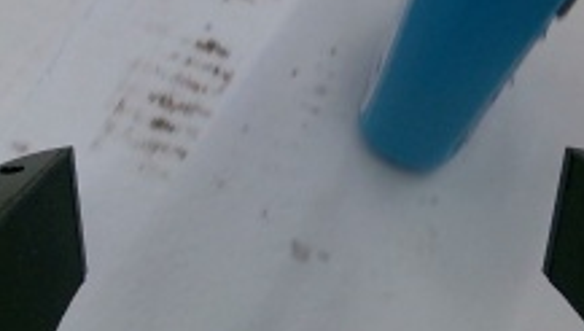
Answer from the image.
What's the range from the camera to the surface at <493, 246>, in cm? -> Around 24.3 cm.
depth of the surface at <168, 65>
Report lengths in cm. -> Maybe 26.6 cm.
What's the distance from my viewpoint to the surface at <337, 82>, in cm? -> Close to 26.9 cm.
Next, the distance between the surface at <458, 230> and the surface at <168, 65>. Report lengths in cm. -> Estimated: 14.6 cm.
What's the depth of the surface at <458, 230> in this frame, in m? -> 0.245 m.
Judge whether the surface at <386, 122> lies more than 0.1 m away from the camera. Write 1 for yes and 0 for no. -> 1
